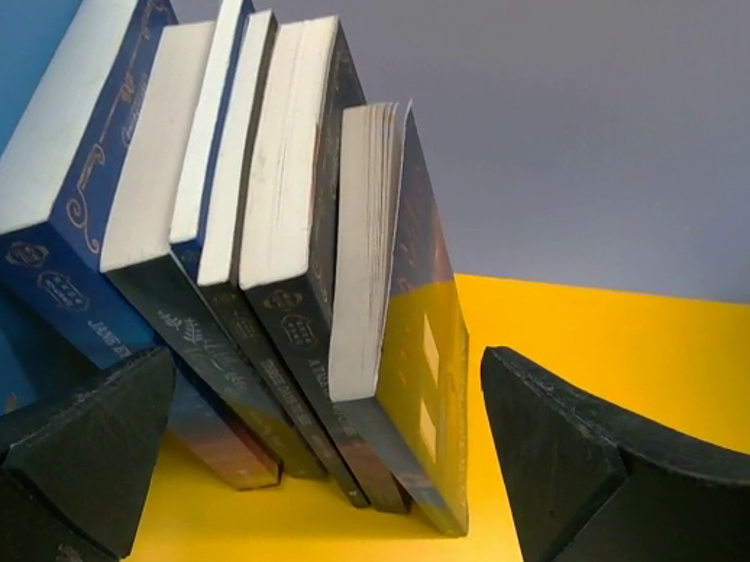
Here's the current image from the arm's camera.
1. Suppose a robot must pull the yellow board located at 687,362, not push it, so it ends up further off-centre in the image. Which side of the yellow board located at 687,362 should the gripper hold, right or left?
Right.
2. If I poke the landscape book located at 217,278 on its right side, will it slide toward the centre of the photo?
No.
